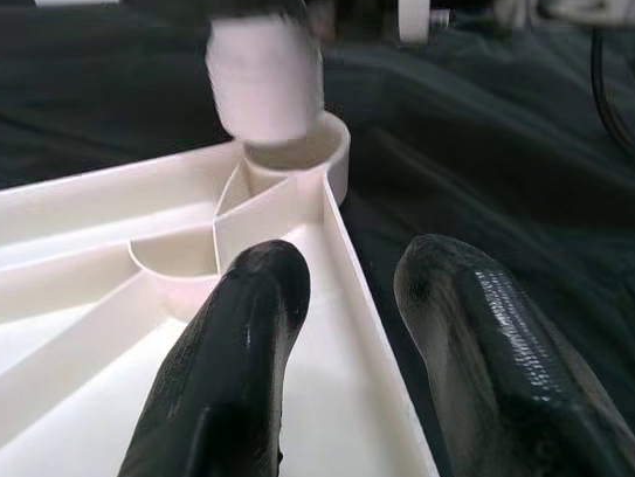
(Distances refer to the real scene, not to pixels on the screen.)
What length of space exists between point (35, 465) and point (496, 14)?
23.2 centimetres

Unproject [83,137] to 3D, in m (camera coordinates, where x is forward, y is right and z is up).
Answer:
(0.330, -0.165, 0.071)

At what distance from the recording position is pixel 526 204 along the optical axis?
0.247 meters

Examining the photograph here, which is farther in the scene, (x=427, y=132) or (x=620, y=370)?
(x=427, y=132)

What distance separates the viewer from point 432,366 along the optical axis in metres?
0.084

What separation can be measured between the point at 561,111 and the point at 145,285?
0.262 meters

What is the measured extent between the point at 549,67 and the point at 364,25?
0.222 m

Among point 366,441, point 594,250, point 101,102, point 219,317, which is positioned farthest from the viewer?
point 101,102

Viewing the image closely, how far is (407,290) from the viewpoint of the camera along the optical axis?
0.094 m

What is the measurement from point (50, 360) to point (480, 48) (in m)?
0.339

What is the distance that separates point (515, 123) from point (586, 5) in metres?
0.141

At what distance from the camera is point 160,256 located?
0.207 metres

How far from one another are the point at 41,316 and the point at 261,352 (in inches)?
7.56

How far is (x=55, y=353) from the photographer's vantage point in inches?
6.96

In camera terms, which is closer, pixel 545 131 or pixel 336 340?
pixel 336 340

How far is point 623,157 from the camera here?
0.261m

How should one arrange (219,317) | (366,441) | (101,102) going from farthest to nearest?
1. (101,102)
2. (366,441)
3. (219,317)

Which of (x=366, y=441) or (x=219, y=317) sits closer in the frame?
(x=219, y=317)

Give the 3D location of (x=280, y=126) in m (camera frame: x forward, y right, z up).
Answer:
(0.209, -0.016, 0.049)

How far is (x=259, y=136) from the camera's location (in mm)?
212

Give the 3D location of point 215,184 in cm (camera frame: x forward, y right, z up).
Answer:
(25.1, -5.4, 2.9)

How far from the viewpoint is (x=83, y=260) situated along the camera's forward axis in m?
0.200

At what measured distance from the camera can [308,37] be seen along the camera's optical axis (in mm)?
181
